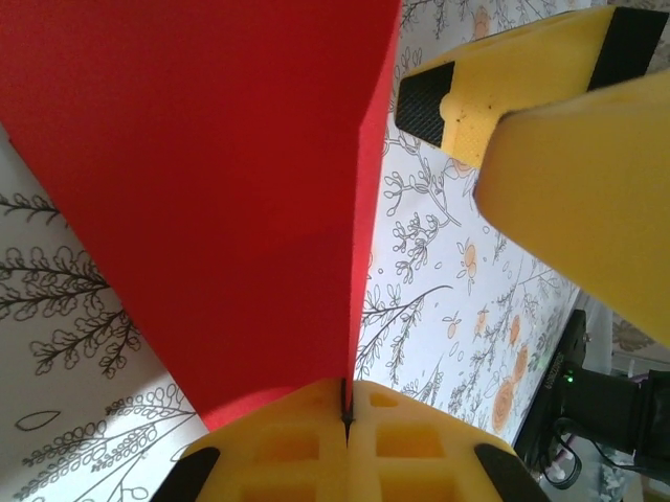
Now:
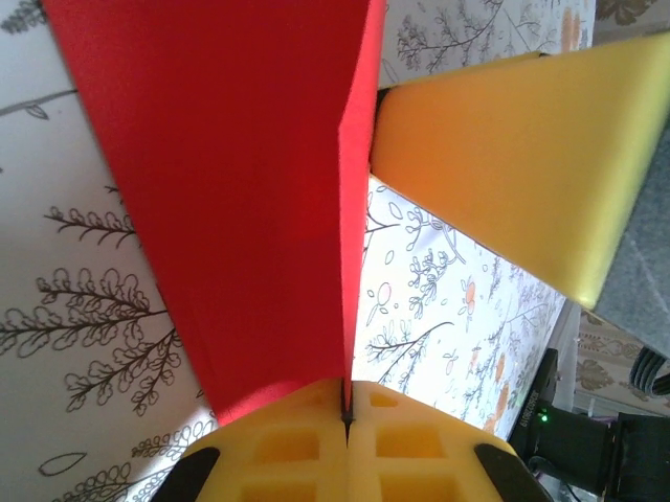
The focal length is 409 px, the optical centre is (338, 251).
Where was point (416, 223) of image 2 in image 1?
[395, 187]
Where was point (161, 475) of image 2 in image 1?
[139, 432]
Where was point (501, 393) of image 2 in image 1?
[519, 356]
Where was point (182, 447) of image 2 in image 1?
[157, 406]
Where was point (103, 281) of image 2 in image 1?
[56, 258]
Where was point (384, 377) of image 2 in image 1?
[374, 341]
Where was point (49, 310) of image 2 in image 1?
[6, 285]
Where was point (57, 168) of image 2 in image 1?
out of view
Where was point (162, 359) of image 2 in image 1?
[126, 327]
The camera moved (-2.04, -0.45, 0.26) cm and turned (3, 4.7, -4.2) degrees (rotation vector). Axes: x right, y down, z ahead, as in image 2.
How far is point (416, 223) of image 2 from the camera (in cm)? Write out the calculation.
Same point in image 1: (395, 187)
Lens distortion: small
Without the rotation = (395, 187) rotated by (-3, -4.7, 4.2) degrees = (365, 212)
Shift in x = 365 − 416 = -51 px
Pixels from centre = 365 − 338 = 27 px
Depth = (focal length × move right − pixels from centre × move ahead) ÷ shift = (409 × (-2.04) − 27 × 0.26) ÷ (-51) = (-834.36 − 7.02) ÷ (-51) = -841.38 ÷ (-51) = 16.5 cm
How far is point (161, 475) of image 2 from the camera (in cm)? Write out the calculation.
Same point in image 1: (139, 432)
Lens distortion: small
Without the rotation = (139, 432) rotated by (-3, -4.7, 4.2) degrees = (75, 450)
Shift in x = 75 − 161 = -86 px
Pixels from centre = 75 − 338 = -263 px
Depth = (focal length × move right − pixels from centre × move ahead) ÷ shift = (409 × (-2.04) − (-263) × 0.26) ÷ (-86) = (-834.36 − (-68.38)) ÷ (-86) = -765.98 ÷ (-86) = 8.9 cm
